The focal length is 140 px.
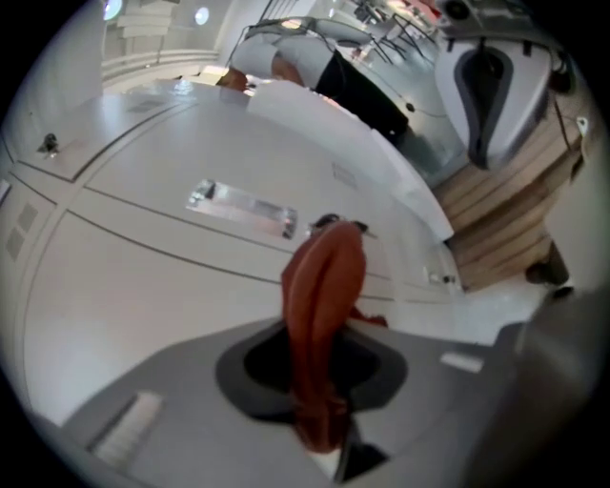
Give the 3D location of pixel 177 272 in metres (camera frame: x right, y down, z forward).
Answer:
(-0.093, 0.021, 0.083)

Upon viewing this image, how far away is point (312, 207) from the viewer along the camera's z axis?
0.594 feet

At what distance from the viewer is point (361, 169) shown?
1.178 feet

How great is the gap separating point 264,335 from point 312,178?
21.3 cm

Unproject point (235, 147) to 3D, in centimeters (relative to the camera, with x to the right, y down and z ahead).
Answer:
(-9.9, -13.7, 16.8)

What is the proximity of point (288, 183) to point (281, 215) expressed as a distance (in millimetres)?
59

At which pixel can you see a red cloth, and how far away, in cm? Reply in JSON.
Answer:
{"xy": [324, 286], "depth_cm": 8.2}

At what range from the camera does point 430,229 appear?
0.514m

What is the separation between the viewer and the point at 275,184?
17.0 cm

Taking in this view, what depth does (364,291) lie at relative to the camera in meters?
0.160

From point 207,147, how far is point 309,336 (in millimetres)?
233

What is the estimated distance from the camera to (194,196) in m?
0.113

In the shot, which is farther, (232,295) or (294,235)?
(294,235)

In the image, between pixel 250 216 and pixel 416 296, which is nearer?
pixel 250 216

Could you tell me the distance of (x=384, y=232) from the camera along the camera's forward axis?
0.252 metres

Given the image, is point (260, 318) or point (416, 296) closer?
point (260, 318)

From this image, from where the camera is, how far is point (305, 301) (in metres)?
0.079
